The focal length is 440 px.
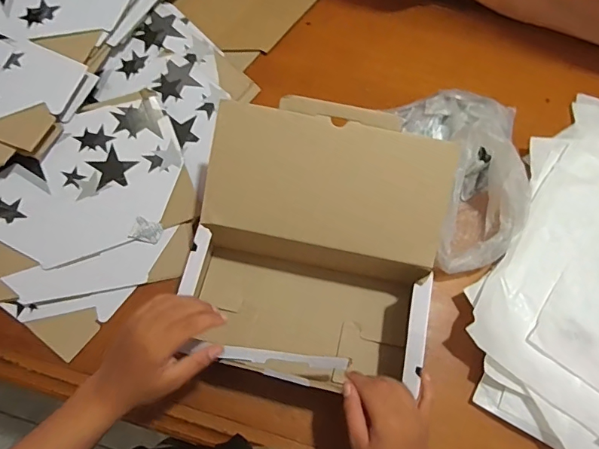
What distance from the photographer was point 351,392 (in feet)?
1.484

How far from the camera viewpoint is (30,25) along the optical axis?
1.977 ft

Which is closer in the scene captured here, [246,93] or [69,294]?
[69,294]

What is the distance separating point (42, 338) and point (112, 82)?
1.221 ft

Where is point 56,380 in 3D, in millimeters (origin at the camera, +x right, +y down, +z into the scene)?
(-314, 202, 577)

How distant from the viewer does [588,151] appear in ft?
2.098

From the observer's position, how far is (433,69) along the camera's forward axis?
738 millimetres

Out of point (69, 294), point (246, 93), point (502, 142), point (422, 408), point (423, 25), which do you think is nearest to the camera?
point (422, 408)

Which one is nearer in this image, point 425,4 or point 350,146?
point 350,146

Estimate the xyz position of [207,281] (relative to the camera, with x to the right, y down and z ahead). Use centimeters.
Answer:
(-12.4, 7.7, 59.8)

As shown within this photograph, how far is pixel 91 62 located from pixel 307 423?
1.857 feet

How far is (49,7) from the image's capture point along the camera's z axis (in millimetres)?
615

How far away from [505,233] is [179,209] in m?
0.443

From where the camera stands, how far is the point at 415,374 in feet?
1.560

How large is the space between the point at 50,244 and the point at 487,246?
578 mm

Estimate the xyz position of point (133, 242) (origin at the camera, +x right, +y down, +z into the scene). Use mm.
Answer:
(-225, 24, 603)

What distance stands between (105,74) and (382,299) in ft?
1.690

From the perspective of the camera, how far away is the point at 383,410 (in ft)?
1.407

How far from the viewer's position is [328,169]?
1.656 ft

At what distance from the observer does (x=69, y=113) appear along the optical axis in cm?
60.3

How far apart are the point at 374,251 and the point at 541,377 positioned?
0.847 feet

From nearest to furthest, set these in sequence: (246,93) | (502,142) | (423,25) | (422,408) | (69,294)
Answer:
1. (422,408)
2. (502,142)
3. (69,294)
4. (246,93)
5. (423,25)

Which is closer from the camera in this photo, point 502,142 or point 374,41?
point 502,142
